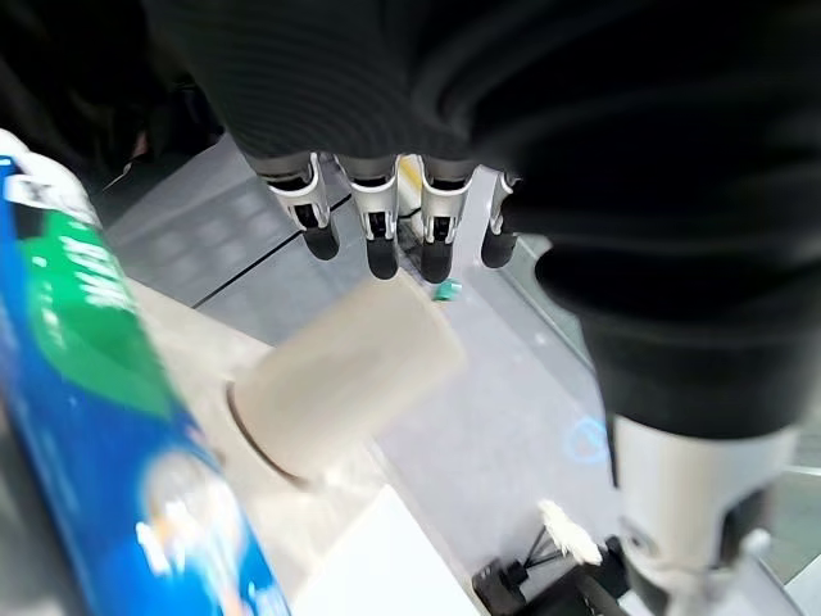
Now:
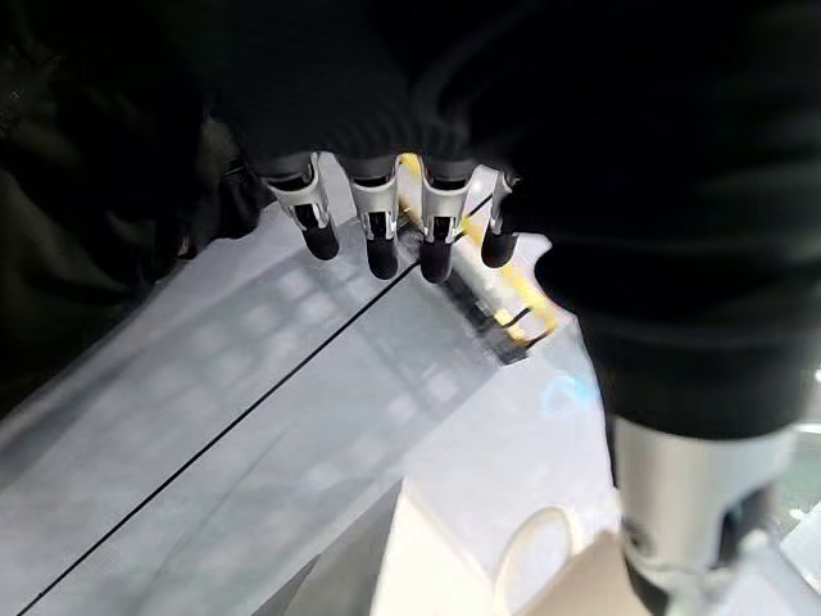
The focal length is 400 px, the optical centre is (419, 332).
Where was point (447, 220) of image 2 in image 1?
on the gripper
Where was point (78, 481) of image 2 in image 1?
hidden
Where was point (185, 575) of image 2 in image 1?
hidden
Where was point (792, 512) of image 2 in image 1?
hidden
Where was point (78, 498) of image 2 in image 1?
hidden
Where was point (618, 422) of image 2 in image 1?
on the gripper
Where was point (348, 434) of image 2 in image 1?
[280, 334]
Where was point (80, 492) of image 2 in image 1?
hidden
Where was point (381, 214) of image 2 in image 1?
on the gripper
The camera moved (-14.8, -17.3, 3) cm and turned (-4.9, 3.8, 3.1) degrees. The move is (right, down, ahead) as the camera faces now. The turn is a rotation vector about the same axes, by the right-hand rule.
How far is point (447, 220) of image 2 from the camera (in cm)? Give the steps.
Same point in image 1: it moves with the camera, so can't triangulate
Estimated depth ≈ 16.1 cm
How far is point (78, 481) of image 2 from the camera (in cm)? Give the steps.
Same point in image 1: hidden, so can't triangulate
Estimated depth ≈ 51.1 cm
